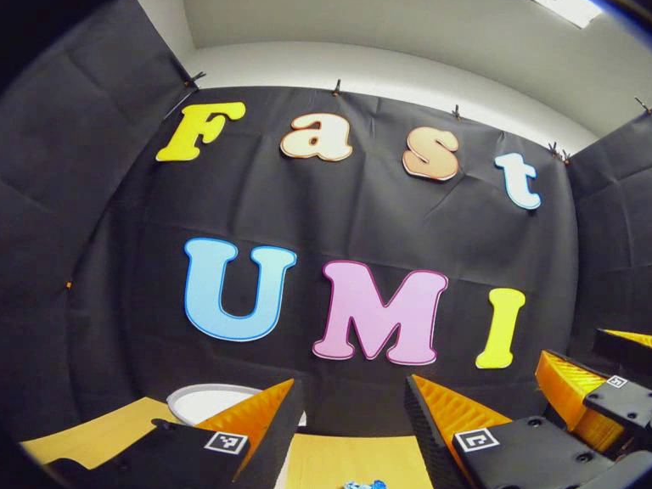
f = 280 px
**Quick one: depth of point 175,198 in metres? Answer in a sentence.**
It's about 0.687 metres away.

**How far back is point 485,199 relative to point 193,429, as seen by the camera in metres? Answer in a sentence.**
Depth difference is 0.668 metres.

**Which is closer: point 157,216, point 316,87? Answer in a sentence.**
It's point 157,216.

**What's the distance from my viewpoint to point 294,181 in metres? Tell me briefly.**
Looks like 0.717 metres.

**Let me know the depth of point 191,111. Measure in metres. Tell me briefly.**
Roughly 0.749 metres from the viewpoint.

